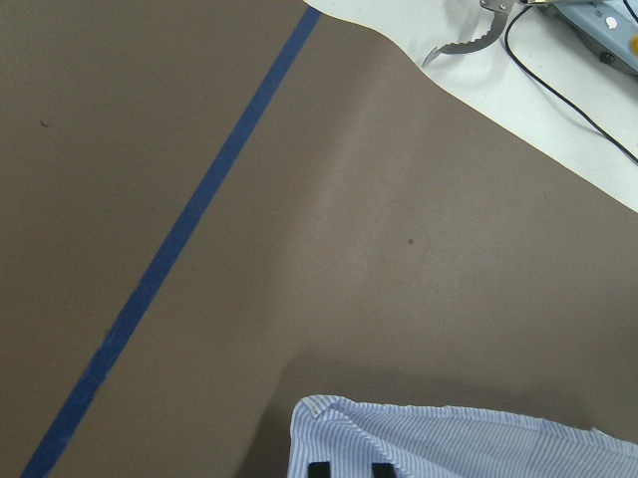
Say which is nearer to the lens: the surface at column 477, row 172 or the surface at column 270, row 382.
1. the surface at column 477, row 172 2. the surface at column 270, row 382
2

I need to know which is nearer the camera, the surface at column 29, row 241 or the surface at column 463, row 377.
1. the surface at column 29, row 241 2. the surface at column 463, row 377
1

What's the camera depth reading for the surface at column 470, row 251?
1. 47.6 cm 2. 29.5 cm
2

Work out how far the surface at column 11, row 313 is from the camera's viewpoint.
1. 10.1 cm 2. 20.8 cm 3. 14.5 cm
2

Need depth of the surface at column 363, row 81 from the camera.
1. 142.0 cm 2. 65.4 cm 3. 308.3 cm 4. 30.1 cm
4

Checking: how far is the surface at column 29, row 241 from the surface at column 477, row 172?
1. 13.8 cm 2. 7.2 cm 3. 50.8 cm 4. 26.5 cm
4

